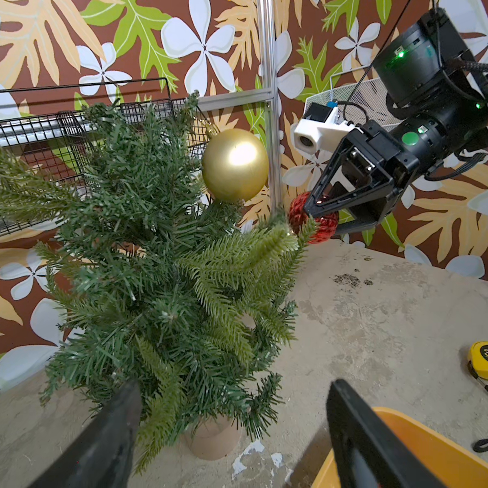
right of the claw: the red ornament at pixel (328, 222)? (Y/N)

Y

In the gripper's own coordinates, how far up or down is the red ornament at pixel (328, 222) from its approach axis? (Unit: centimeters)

It's 2.7 centimeters down.

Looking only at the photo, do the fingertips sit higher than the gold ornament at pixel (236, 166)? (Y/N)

N.

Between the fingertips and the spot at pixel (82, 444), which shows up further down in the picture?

The spot at pixel (82, 444) is further down in the picture.

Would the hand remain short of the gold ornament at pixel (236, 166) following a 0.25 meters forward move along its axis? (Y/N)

N

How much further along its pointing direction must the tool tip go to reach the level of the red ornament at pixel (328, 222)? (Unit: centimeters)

That'd be 20.7 centimeters.

